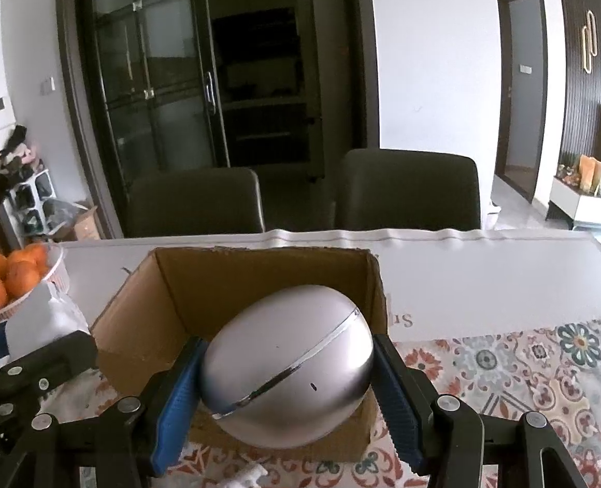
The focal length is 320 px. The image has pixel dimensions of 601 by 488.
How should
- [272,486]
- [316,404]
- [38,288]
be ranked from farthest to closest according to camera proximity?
[272,486] → [38,288] → [316,404]

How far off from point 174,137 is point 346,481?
164.2 centimetres

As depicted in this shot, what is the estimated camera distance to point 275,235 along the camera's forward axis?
0.64 meters

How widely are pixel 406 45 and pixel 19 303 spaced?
1.50m

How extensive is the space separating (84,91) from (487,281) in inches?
76.09

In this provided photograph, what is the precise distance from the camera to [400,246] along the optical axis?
57.9cm

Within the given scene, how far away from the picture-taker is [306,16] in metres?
1.27

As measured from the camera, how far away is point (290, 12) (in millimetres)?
1258

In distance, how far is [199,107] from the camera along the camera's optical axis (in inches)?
55.61

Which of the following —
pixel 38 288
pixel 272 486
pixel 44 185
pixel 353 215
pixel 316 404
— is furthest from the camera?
pixel 44 185

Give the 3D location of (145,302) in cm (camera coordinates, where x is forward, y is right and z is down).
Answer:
(30.0, -16.1, 5.9)

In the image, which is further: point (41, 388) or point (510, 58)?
point (510, 58)

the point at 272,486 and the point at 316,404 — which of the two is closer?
the point at 316,404

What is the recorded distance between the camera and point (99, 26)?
115.9 centimetres

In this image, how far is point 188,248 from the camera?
319 mm

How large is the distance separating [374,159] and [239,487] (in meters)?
0.74

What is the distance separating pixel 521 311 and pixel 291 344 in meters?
0.47

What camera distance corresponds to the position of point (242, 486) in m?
0.22

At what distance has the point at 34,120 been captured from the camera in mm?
1313

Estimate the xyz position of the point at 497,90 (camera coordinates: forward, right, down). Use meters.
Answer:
(1.147, 0.912, -0.717)

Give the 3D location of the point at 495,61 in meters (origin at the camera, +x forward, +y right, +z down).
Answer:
(1.079, 0.893, -0.836)

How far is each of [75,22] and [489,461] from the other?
6.779 ft

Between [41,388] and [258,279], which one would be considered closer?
[41,388]
